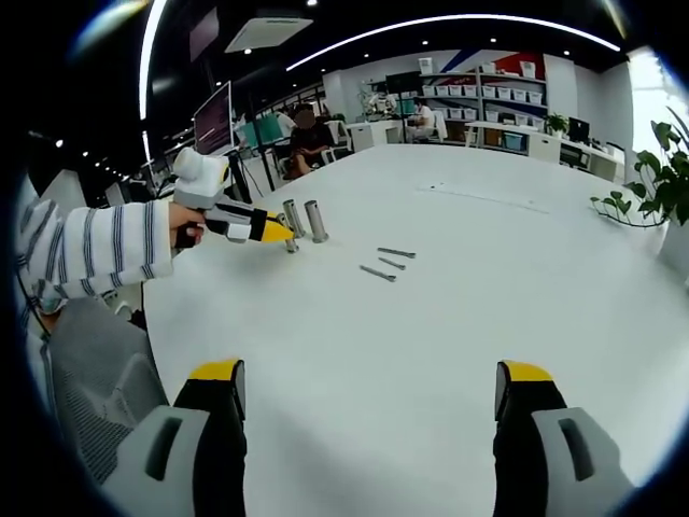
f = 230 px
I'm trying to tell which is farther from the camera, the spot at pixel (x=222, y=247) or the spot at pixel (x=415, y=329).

the spot at pixel (x=222, y=247)

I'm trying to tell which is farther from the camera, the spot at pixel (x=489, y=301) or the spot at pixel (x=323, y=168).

the spot at pixel (x=323, y=168)

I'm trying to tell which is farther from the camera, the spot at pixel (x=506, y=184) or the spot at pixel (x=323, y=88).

the spot at pixel (x=323, y=88)

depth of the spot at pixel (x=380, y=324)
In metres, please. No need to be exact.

approximately 0.21 m

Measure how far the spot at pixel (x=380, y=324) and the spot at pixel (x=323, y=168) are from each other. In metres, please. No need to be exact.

approximately 0.72 m

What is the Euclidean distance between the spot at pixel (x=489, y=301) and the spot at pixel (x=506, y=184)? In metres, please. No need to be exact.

approximately 0.40 m

